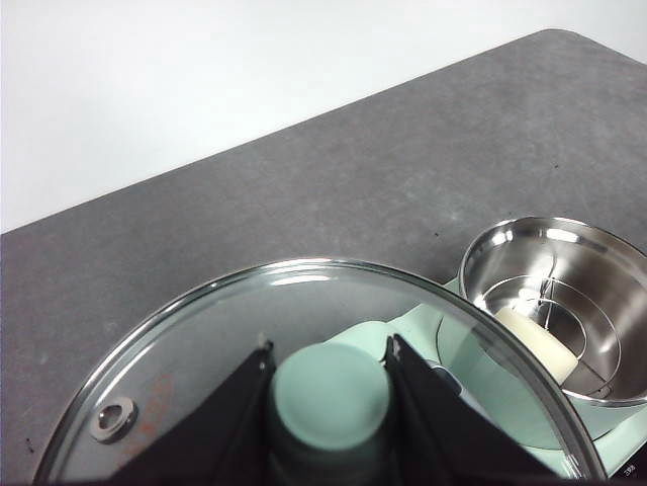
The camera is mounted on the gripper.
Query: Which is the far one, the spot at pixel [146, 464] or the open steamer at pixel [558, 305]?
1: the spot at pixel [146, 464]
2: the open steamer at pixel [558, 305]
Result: 2
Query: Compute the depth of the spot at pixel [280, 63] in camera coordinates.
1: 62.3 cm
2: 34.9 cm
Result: 1
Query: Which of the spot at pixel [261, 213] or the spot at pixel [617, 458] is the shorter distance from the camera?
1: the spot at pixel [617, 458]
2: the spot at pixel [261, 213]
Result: 1
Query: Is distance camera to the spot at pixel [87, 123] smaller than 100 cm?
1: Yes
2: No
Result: 1
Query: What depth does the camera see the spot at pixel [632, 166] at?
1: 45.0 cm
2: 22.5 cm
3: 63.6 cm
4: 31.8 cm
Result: 3
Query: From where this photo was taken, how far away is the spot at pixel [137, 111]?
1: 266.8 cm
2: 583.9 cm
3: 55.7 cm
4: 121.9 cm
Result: 3
